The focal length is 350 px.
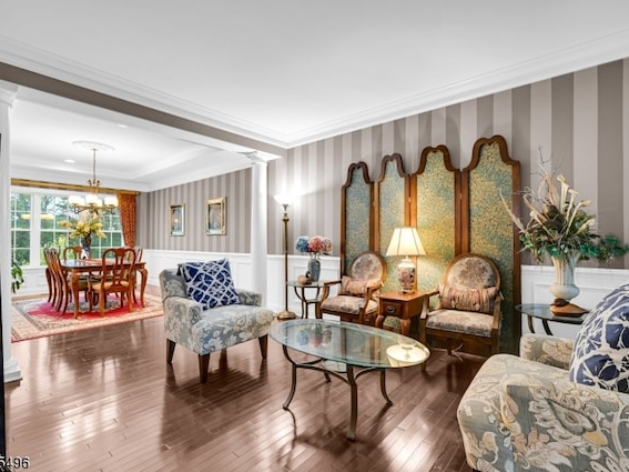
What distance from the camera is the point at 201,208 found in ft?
23.2

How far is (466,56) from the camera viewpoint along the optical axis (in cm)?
286

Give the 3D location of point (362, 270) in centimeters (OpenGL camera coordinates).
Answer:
(57, -40, -406)

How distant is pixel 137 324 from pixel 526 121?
16.8ft

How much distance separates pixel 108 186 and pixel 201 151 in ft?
11.5

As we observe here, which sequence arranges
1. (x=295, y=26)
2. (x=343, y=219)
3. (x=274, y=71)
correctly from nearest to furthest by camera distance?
(x=295, y=26), (x=274, y=71), (x=343, y=219)

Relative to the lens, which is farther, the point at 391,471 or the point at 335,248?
the point at 335,248

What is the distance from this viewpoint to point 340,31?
2.57m

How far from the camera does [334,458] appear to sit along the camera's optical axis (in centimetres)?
184

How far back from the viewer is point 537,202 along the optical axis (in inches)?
121

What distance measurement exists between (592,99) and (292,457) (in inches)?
137

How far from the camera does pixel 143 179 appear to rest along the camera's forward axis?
794cm

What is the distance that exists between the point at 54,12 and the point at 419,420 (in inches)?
142

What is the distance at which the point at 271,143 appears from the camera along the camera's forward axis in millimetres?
4980

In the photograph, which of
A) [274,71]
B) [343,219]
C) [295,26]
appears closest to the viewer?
[295,26]

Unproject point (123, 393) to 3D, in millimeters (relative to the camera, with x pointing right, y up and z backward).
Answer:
(-1431, -1184, -2638)

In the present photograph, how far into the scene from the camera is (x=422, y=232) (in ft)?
12.2

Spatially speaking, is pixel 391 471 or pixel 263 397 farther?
pixel 263 397

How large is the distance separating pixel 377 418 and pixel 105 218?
8217mm

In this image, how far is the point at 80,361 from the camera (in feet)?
10.9

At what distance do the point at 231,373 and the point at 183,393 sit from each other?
457 mm

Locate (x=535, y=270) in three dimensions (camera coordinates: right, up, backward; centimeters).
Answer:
(199, -31, -306)

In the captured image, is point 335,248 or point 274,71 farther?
point 335,248
